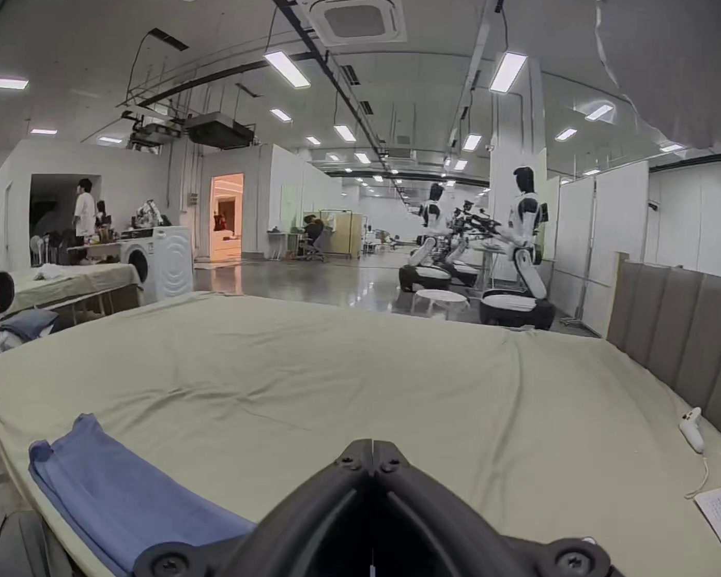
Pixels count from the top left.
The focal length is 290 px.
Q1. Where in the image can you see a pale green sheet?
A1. <355, 379>

